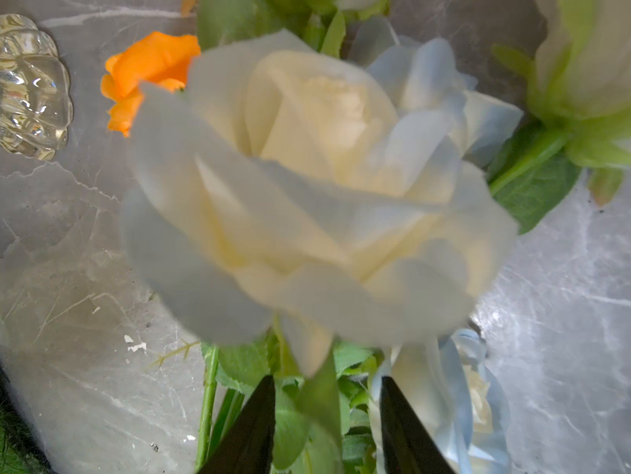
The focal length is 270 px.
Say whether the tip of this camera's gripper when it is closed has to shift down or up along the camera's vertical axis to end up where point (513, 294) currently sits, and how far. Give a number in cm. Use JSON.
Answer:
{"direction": "up", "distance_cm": 2.3}

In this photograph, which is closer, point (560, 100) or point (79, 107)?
point (560, 100)

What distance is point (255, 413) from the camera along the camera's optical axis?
77 millimetres

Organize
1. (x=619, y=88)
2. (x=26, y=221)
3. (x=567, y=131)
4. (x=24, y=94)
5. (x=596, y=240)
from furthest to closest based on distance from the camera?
(x=26, y=221) > (x=24, y=94) > (x=596, y=240) > (x=567, y=131) > (x=619, y=88)

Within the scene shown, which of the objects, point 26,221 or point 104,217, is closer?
point 104,217

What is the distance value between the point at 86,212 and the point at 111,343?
111mm

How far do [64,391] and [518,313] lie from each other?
416 mm

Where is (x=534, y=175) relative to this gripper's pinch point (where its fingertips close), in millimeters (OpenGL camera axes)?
(88, 75, -13)

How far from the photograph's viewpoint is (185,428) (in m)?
0.235

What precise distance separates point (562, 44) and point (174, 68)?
150mm

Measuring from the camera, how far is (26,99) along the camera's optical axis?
190 mm

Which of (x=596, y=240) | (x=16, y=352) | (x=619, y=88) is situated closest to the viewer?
(x=619, y=88)

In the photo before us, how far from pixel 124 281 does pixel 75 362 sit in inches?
4.93

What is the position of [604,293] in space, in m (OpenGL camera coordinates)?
(0.137, -0.025, -0.122)

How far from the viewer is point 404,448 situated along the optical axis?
0.207 ft

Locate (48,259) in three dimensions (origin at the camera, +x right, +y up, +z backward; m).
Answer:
(-0.245, -0.020, -0.252)

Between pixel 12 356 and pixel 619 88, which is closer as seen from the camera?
pixel 619 88

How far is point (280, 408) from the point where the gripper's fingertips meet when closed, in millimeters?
21

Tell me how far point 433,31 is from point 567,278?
12.8 centimetres

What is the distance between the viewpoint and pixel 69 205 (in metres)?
0.228

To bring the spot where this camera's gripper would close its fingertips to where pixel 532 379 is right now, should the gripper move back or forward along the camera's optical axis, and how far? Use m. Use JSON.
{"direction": "forward", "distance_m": 0.044}

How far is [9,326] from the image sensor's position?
11.77 inches

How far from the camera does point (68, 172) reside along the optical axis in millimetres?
220

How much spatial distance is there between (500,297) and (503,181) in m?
0.062

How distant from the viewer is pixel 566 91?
0.270 ft

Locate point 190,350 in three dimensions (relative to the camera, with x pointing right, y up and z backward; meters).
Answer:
(-0.099, -0.085, -0.215)

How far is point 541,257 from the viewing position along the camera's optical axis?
0.127 meters
